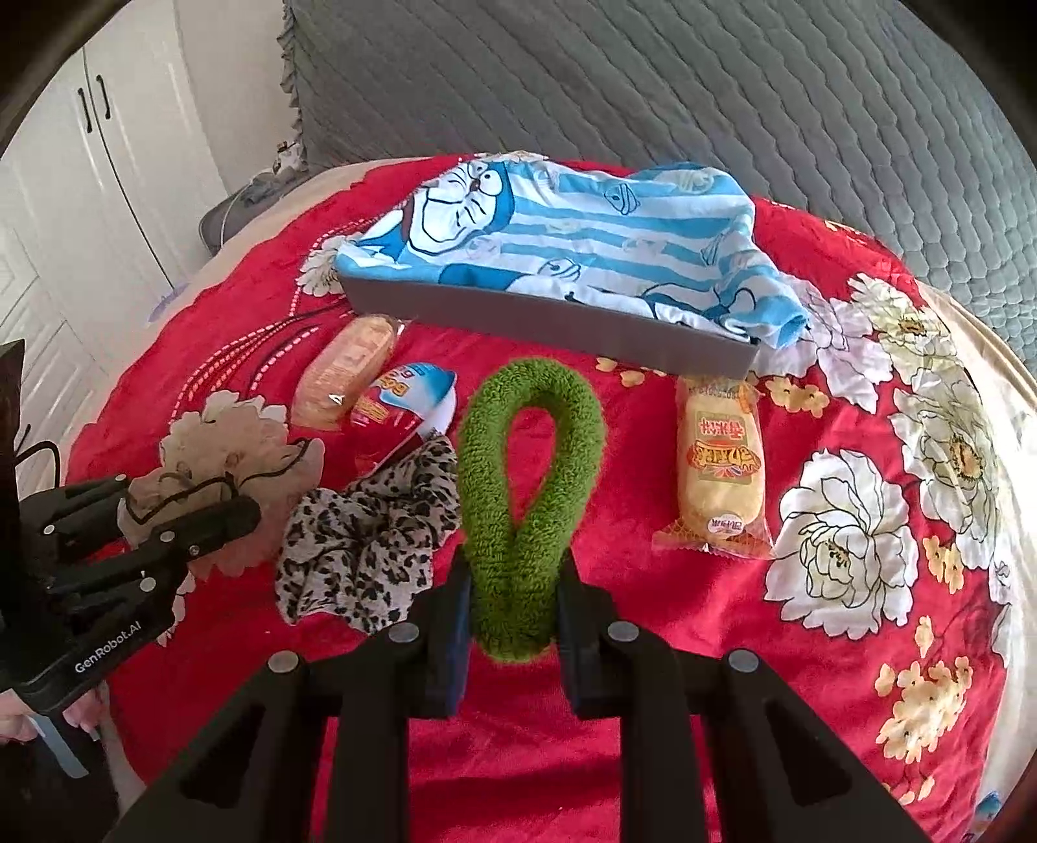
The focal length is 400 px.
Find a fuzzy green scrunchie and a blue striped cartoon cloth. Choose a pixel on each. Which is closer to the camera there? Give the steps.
Fuzzy green scrunchie: pixel (516, 560), depth ≈ 10.1 cm
Blue striped cartoon cloth: pixel (660, 241), depth ≈ 29.9 cm
Compare the depths: 10.1 < 29.9
Closer to the camera: fuzzy green scrunchie
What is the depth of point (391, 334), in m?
0.25
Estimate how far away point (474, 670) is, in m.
0.15
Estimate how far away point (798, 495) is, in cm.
16.1
